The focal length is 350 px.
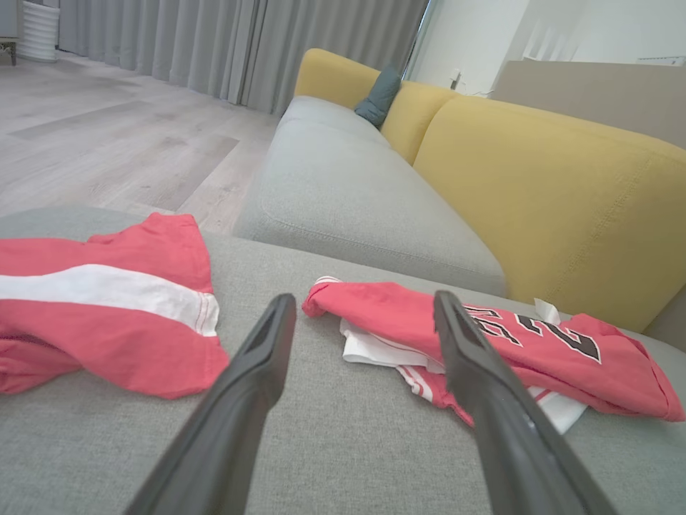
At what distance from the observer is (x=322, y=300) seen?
29.6 centimetres

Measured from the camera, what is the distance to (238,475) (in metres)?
0.06

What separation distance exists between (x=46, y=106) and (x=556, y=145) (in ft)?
7.28

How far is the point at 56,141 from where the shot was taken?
1.42 meters

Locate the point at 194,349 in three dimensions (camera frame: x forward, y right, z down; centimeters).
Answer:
(23.3, -9.8, 6.1)

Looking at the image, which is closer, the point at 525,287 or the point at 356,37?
the point at 525,287

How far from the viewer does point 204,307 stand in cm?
27.0

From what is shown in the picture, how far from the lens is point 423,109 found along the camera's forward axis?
1666 millimetres

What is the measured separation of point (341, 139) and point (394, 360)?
3.668 feet

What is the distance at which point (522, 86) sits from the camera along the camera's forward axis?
1490mm

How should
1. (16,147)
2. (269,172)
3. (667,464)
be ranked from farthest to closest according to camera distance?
(16,147) > (269,172) > (667,464)

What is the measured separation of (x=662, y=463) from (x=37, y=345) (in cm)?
48.3

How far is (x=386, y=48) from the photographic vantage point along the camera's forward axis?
10.826 feet

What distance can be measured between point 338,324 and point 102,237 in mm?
220

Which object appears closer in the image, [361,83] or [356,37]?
[361,83]

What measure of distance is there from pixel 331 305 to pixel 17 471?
20.7 centimetres

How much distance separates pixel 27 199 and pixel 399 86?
6.407ft

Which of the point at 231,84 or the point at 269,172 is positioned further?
the point at 231,84

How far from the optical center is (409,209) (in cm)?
77.5

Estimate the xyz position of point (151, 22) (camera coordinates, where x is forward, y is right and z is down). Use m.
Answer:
(3.083, -1.647, -2.021)

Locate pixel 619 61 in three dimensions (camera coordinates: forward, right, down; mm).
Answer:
(1301, 1086, -777)

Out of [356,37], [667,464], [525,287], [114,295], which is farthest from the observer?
[356,37]

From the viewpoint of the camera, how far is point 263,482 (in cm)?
18.6
